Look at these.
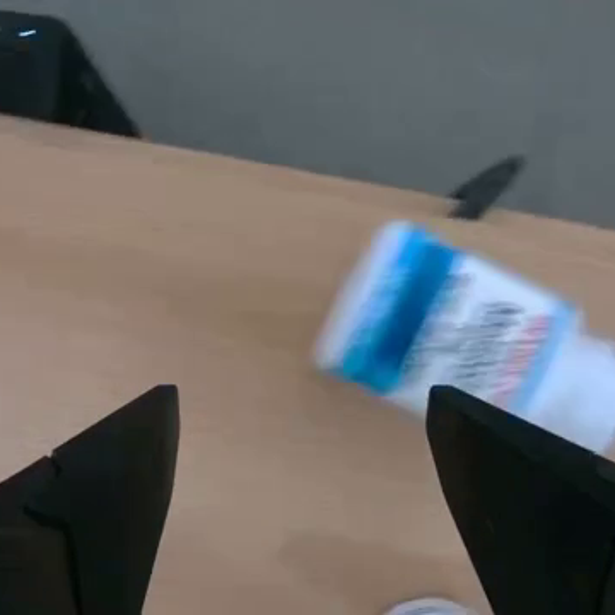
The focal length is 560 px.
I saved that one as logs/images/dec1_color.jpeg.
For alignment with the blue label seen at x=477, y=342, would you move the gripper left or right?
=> right
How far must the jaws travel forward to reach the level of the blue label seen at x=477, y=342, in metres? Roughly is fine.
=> 0.04
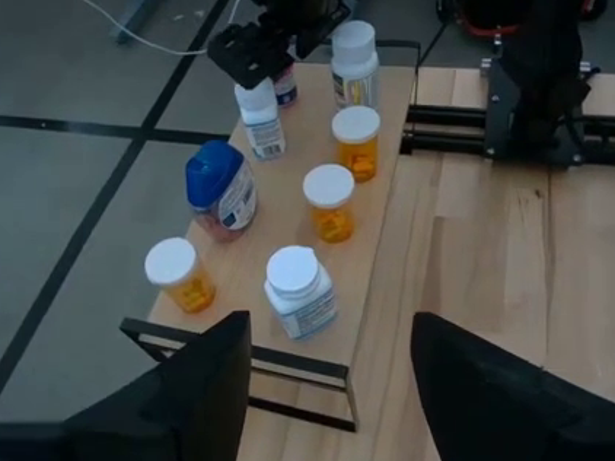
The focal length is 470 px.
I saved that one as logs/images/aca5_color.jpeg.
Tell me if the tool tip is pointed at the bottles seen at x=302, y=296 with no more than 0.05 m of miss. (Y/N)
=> N
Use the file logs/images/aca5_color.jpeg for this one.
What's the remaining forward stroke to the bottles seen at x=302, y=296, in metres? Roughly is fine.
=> 0.23
